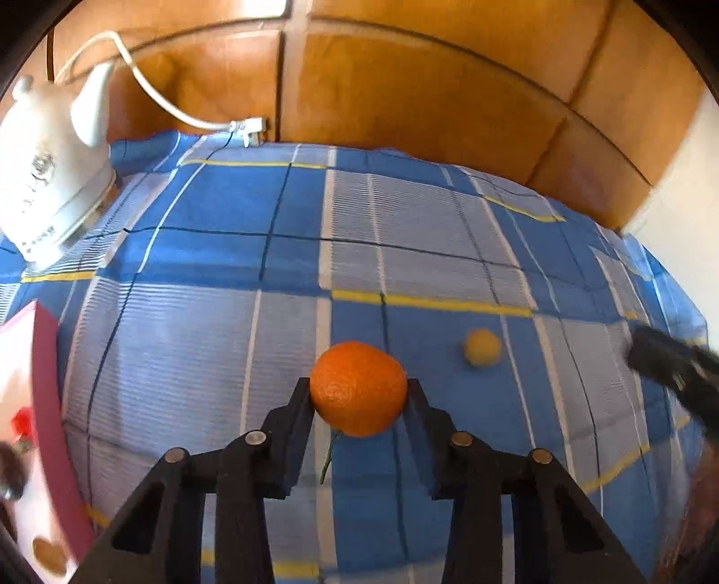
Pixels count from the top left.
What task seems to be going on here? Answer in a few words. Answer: picking up an orange fruit
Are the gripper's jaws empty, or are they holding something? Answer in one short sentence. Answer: The jaws are closed around something and holding it.
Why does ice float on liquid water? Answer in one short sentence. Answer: Ice floats because it is less dense than liquid water.
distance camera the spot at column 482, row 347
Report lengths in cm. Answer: approximately 15.4 centimeters
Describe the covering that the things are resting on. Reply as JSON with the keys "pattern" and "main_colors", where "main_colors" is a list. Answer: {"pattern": "plaid", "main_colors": ["blue", "white", "grey", "yellow"]}
